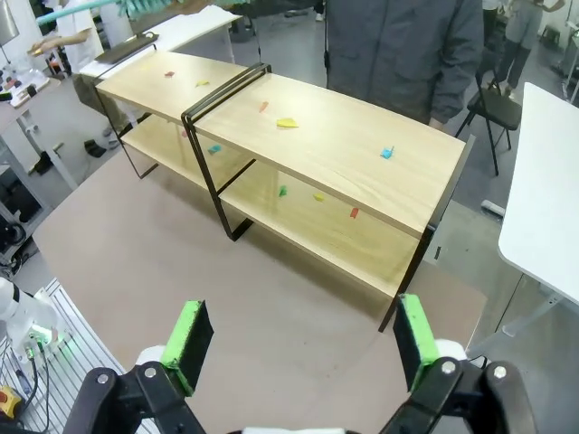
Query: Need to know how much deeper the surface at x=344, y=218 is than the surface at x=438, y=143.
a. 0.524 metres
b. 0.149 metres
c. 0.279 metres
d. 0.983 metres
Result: b. 0.149 metres
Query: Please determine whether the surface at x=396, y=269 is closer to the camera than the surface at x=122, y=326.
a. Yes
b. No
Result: a. Yes
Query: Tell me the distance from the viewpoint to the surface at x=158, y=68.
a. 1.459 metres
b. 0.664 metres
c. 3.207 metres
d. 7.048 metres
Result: b. 0.664 metres
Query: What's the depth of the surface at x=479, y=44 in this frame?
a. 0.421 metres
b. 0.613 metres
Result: b. 0.613 metres
